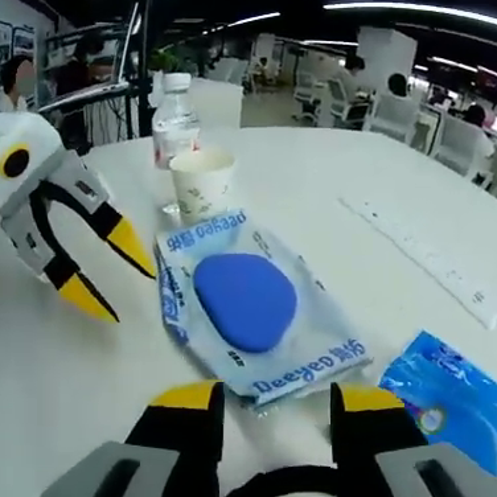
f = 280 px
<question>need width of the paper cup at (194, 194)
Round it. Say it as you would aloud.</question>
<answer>Six centimetres.</answer>
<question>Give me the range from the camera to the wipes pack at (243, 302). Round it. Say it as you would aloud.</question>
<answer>Twenty-three centimetres.</answer>
